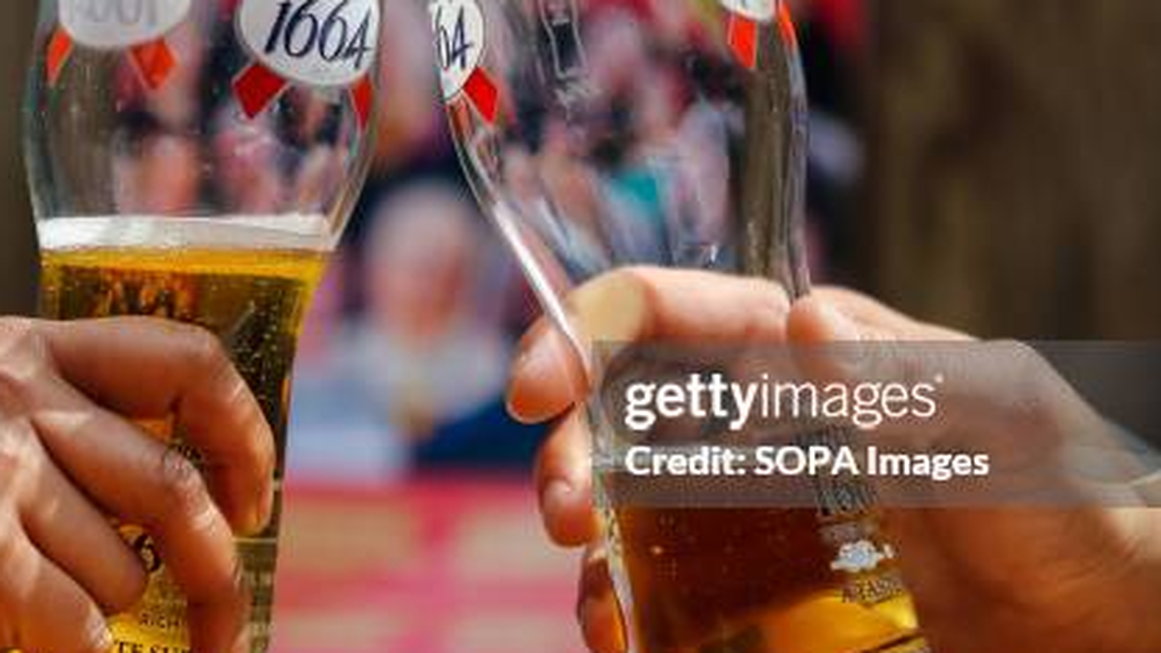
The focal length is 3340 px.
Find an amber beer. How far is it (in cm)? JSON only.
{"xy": [260, 347], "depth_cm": 76.0}
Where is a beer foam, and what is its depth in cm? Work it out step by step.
Pixel: (188, 233)
Opposite edges: (37, 233), (330, 233)
Apparent size = 330 - 37 = 293 px
True size: about 6.7 cm
Distance from the camera = focal length * true size / apparent size = 3340 * 6.7 / 293 = 76.4 cm
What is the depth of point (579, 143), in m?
0.748
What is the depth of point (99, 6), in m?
0.768
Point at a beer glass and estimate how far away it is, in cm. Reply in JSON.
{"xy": [657, 174], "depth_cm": 75.2}
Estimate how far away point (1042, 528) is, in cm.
83.2
